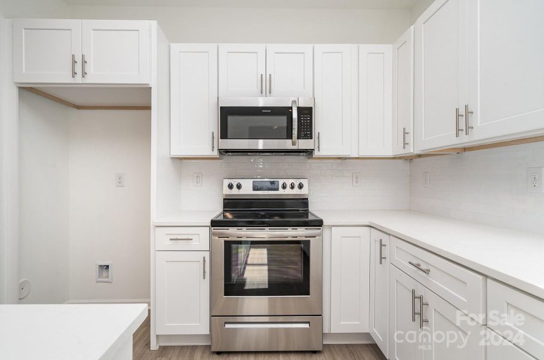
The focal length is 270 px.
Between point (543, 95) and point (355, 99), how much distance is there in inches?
50.6

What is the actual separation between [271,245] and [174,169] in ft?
3.57

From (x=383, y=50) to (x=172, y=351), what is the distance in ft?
9.22

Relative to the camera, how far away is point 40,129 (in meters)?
2.09

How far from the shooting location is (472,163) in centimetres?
176

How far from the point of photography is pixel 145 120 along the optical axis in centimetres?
245

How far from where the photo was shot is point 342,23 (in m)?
2.52

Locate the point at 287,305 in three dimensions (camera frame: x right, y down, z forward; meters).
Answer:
(0.11, 0.87, 1.85)

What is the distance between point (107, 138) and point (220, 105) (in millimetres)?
1197

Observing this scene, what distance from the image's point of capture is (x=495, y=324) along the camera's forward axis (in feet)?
2.92

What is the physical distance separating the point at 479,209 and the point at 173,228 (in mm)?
2030

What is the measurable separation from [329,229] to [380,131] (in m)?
0.94

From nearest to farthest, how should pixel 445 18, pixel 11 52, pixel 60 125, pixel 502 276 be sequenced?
pixel 502 276
pixel 445 18
pixel 11 52
pixel 60 125

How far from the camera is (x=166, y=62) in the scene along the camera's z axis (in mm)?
2066

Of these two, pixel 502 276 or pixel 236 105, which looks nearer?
pixel 502 276

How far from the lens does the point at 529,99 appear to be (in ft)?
3.45

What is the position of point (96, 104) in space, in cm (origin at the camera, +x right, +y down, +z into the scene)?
(-155, -67, 237)

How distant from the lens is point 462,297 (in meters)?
1.03

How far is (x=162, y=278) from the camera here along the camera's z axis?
1.87 m

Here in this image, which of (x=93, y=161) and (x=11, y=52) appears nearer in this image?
(x=11, y=52)

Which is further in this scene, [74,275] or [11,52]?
[74,275]

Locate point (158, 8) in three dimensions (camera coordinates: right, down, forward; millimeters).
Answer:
(-1042, -1578, 2459)

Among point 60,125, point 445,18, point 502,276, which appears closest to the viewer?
point 502,276
